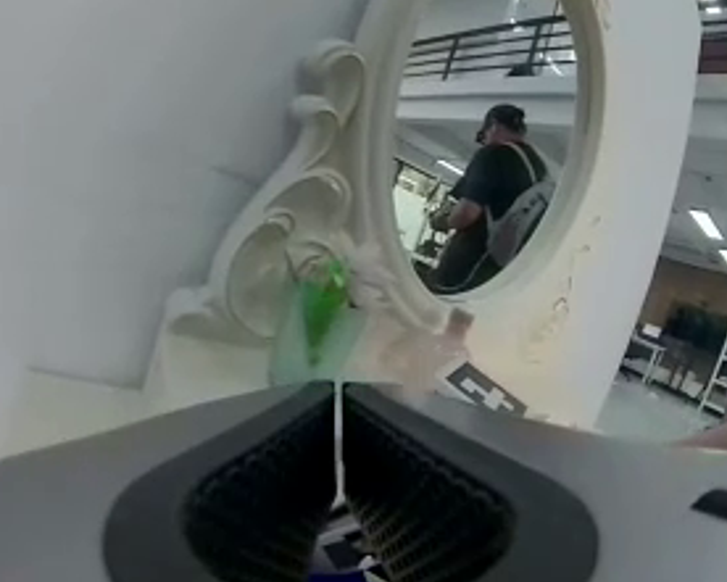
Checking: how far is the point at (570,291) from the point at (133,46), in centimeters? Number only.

78.6

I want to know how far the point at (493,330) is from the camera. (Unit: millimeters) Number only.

636

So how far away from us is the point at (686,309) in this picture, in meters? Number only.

5.128

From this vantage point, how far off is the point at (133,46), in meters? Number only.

0.288

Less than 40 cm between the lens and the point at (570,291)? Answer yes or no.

No.

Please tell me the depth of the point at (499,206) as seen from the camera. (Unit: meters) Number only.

0.602

